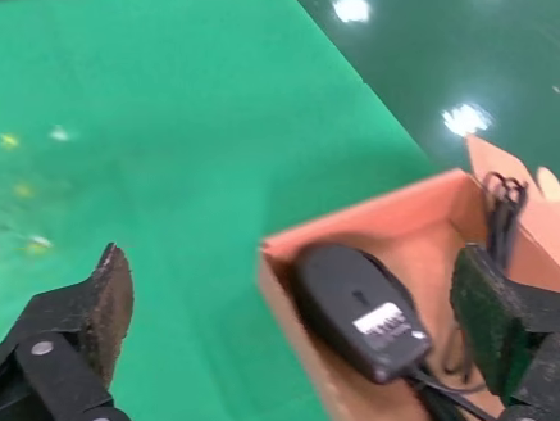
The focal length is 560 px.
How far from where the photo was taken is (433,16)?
1836 millimetres

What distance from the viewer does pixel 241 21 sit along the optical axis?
2.119ft

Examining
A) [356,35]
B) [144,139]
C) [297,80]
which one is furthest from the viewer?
[356,35]

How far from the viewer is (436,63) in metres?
1.70

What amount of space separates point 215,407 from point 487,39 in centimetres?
167.0

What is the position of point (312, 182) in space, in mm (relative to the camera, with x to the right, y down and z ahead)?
(28, -24, 497)

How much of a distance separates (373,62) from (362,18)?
22.8cm

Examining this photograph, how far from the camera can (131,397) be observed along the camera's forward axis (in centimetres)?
34.8

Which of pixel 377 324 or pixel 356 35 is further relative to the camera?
pixel 356 35

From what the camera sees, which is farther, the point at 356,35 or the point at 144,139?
the point at 356,35

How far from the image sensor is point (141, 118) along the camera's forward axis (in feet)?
1.70

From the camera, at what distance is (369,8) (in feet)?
6.12

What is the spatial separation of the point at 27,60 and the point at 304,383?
416mm

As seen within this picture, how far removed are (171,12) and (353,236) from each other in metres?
0.37

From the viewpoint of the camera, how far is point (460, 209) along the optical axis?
1.493 ft

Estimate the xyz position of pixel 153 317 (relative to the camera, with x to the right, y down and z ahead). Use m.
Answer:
(-0.090, 0.076, 0.388)

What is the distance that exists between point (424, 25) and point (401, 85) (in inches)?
12.42

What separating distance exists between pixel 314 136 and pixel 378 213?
0.487ft

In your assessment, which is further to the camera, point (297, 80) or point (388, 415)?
point (297, 80)

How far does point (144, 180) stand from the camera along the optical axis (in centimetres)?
46.8

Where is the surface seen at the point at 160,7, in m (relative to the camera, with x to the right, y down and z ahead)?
(-0.137, -0.232, 0.643)

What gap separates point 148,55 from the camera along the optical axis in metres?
0.58

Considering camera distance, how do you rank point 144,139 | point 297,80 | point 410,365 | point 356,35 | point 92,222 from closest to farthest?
point 410,365, point 92,222, point 144,139, point 297,80, point 356,35
